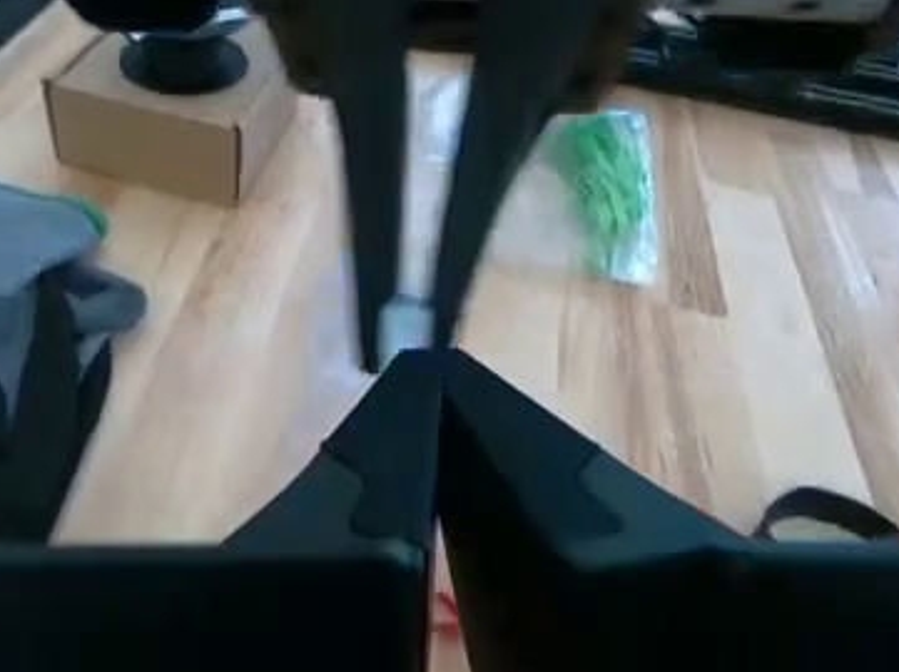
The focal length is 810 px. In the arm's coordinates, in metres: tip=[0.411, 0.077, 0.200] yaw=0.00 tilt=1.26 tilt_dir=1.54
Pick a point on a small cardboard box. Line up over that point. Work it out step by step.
Small cardboard box: pixel (190, 145)
Going straight down, the gripper lands: below the image
Error right in the image ≈ -0.086 m
Error up in the image ≈ 0.279 m
Image right, in the arm's axes = (cos(yaw), sin(yaw)) = (cos(0.00), sin(0.00)) = (1.000, 0.000)
Image up, in the arm's axes = (-sin(yaw), cos(yaw)) = (0.000, 1.000)
Move = error right * image right + error up * image up = -0.086 * (1.000, 0.000) + 0.279 * (0.000, 1.000) = (-0.086, 0.279) m
Goal = tip + move = (0.411, 0.077) + (-0.086, 0.279) = (0.325, 0.356) m
Distance to move = sqrt((-0.086)^2 + 0.279^2) = 0.292 m
Already lined up (within 0.02 m)? 0.292 >= 0.02, so no
